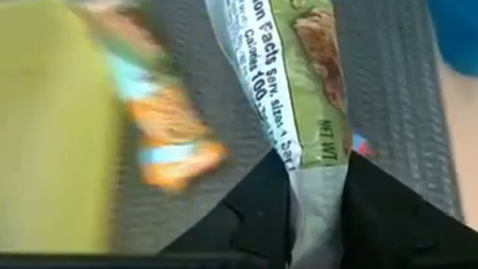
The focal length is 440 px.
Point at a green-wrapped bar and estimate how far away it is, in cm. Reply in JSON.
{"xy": [281, 38], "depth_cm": 10.1}
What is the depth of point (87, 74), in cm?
22.3
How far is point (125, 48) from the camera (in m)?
0.25
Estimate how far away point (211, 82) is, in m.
0.26
